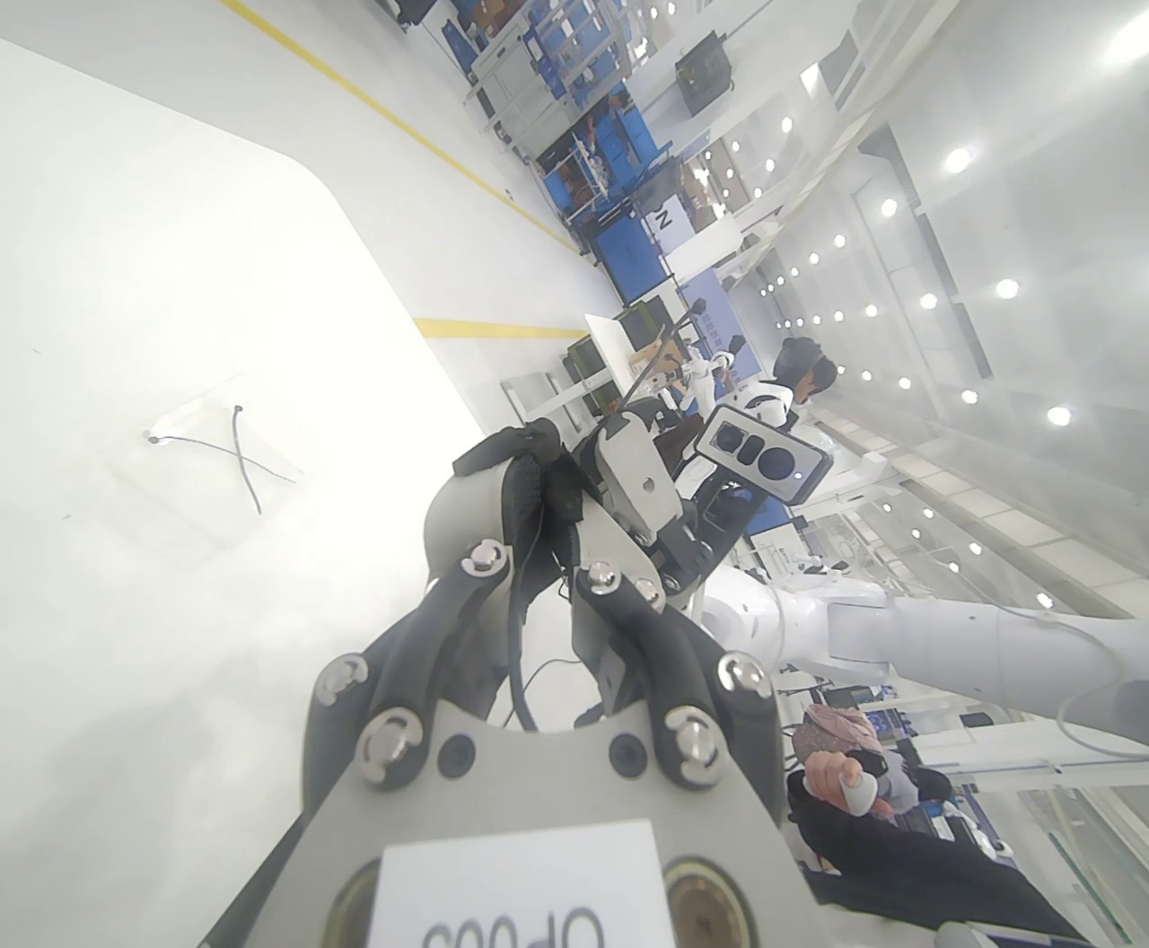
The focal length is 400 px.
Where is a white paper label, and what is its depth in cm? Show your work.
Position in the image: (580, 887)
Edge pixels: (379, 884), (662, 884)
Size in pixels = 662 - 379 = 283 px
Physical size ≈ 3.4 cm
Depth = focal length · physical size / size in pixels = 400 · 3.4 / 283 = 4.8 cm
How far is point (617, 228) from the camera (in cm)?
578.7
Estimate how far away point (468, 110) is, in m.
4.010
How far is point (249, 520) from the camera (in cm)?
31.5
